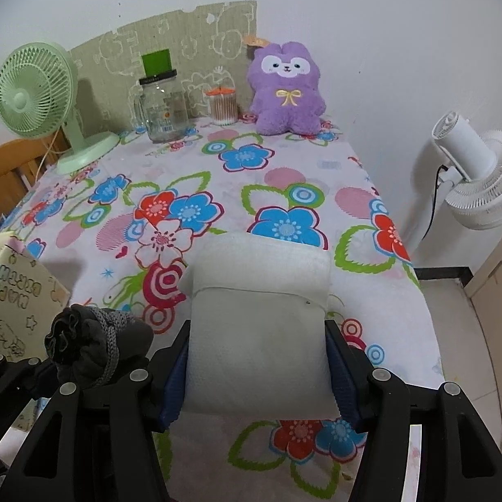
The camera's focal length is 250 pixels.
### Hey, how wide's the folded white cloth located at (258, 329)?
about 2.2 inches

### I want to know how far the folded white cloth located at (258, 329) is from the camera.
about 3.8 inches

